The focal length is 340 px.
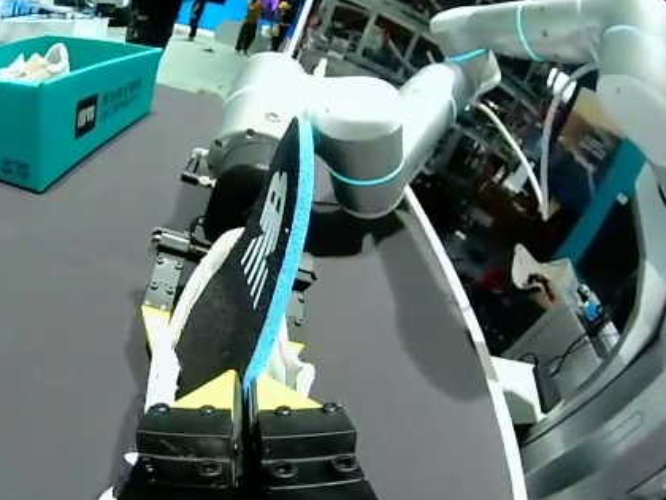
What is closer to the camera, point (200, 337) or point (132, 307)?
point (200, 337)

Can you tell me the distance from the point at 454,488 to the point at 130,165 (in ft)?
1.86

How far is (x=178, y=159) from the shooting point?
0.48 meters

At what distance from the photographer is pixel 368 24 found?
180.6cm

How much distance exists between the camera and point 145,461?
0.200 ft

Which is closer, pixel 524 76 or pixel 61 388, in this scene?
pixel 61 388

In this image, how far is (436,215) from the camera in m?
2.83

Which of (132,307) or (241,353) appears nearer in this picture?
(241,353)

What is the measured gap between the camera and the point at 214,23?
15.474ft

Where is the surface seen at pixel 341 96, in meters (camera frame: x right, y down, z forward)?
(0.015, -0.164, 0.336)

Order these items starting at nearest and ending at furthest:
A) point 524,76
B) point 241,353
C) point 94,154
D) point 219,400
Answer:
1. point 219,400
2. point 241,353
3. point 94,154
4. point 524,76

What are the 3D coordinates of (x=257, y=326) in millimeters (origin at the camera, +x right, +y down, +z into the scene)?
(-26, 27, 114)

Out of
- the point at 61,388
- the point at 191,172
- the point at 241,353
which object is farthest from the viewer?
the point at 191,172

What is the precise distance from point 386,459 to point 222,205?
0.827ft

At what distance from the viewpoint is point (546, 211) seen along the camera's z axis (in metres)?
0.47

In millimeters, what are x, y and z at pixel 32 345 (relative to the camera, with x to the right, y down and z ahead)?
(-227, 77, 174)

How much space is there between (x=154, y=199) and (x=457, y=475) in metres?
0.47

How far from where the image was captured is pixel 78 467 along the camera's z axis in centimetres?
13.6

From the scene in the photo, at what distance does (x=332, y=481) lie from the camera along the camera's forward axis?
67 millimetres

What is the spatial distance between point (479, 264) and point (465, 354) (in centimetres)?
232.8

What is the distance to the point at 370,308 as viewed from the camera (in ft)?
1.32

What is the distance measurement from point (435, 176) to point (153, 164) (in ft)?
8.15

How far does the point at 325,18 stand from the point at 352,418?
221.2 cm
